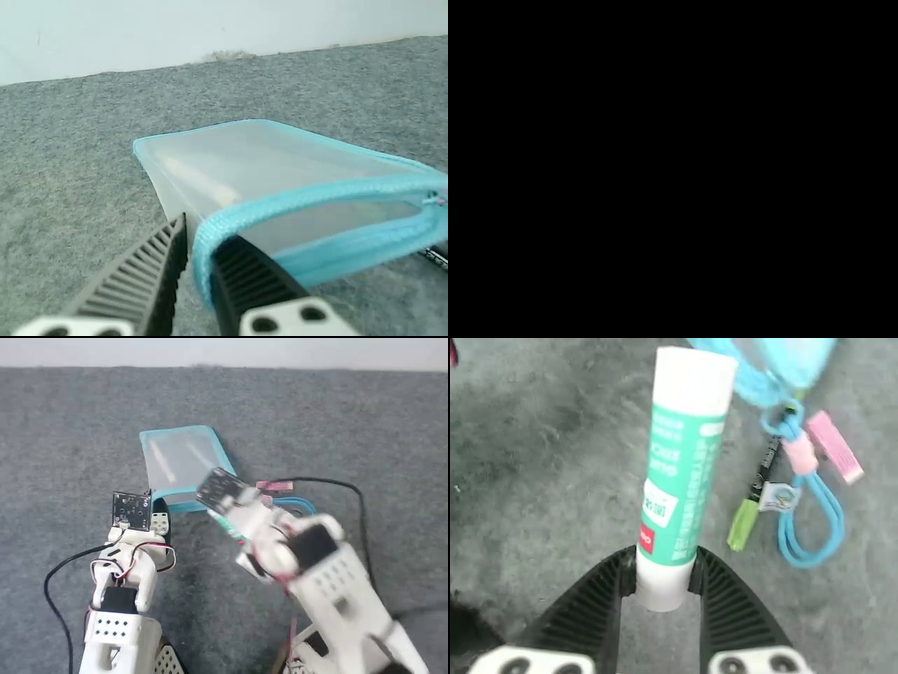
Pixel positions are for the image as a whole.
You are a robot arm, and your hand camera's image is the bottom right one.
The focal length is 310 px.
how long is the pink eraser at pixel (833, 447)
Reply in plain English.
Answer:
I make the pink eraser at pixel (833, 447) about 6.0 centimeters.
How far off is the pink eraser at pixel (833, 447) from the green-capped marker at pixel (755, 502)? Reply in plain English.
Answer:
It comes to 7.5 centimeters.
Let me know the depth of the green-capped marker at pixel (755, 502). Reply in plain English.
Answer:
Depth: 24.4 centimeters.
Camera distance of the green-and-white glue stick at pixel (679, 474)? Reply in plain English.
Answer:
The depth is 9.3 centimeters.
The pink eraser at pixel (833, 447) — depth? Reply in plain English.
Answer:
24.8 centimeters or so.
